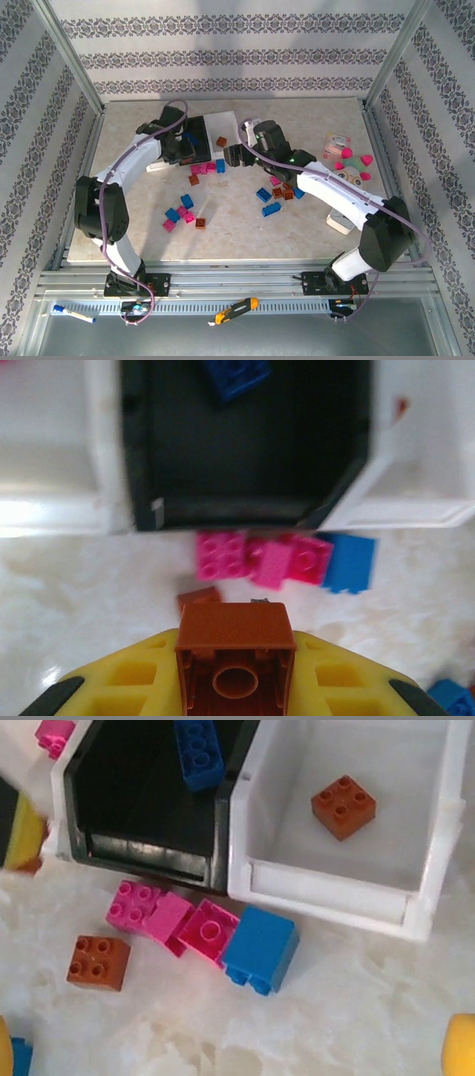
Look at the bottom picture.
The breadth of the brown lego at pixel (x=342, y=808) is about 4 cm.
